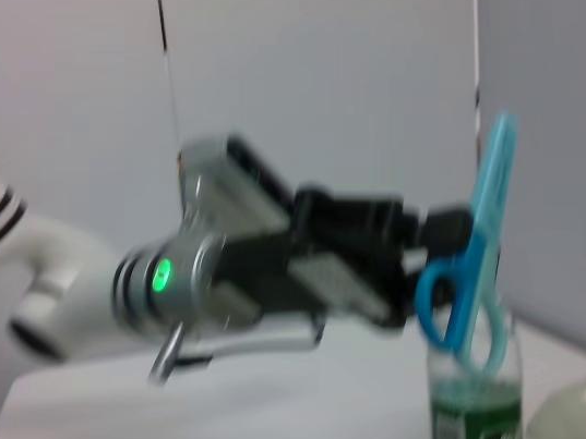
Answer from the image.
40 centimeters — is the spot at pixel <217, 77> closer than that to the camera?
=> no
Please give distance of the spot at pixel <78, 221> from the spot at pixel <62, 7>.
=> 24.8 centimeters
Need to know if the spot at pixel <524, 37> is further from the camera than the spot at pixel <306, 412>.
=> yes
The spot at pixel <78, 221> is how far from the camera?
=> 80.9 centimeters
